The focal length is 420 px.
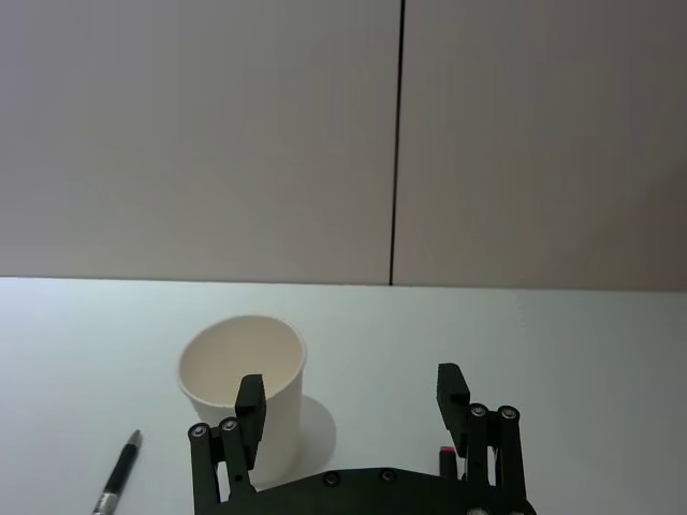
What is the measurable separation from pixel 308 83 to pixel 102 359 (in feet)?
1.182

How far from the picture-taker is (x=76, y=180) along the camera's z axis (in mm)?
489

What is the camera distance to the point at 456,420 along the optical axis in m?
0.152

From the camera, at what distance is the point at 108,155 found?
1.539ft

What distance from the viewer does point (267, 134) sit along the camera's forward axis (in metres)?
0.444

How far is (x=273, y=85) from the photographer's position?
417mm

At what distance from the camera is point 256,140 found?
0.448m

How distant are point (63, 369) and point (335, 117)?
384mm

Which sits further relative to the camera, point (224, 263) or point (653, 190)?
point (224, 263)

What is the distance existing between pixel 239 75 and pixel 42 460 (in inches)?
15.33

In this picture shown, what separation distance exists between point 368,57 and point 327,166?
4.59 inches

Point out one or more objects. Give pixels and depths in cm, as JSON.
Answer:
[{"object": "pen holder", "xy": [238, 352], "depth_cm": 33.5}, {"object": "black pen", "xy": [119, 481], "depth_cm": 33.0}]

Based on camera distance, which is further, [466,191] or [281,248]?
[281,248]

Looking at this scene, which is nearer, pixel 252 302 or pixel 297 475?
pixel 297 475

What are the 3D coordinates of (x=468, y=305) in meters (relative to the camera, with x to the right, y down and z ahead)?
(0.152, 0.057, 0.507)

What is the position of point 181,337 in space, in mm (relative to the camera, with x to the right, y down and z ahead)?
(-181, 90, 476)

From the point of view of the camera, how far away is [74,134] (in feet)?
1.504

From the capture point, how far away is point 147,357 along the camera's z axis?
0.452m
